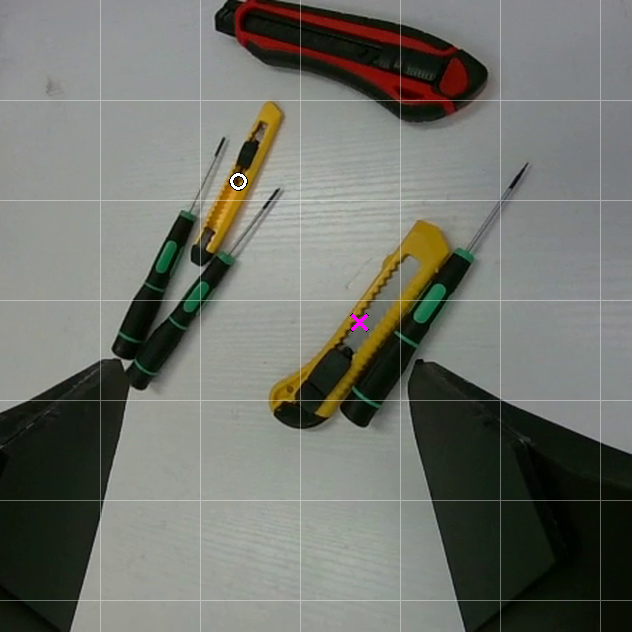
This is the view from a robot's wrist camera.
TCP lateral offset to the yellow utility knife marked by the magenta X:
right: 0.05 meters
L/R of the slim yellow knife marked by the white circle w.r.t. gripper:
left
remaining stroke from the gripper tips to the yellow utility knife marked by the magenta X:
0.09 meters
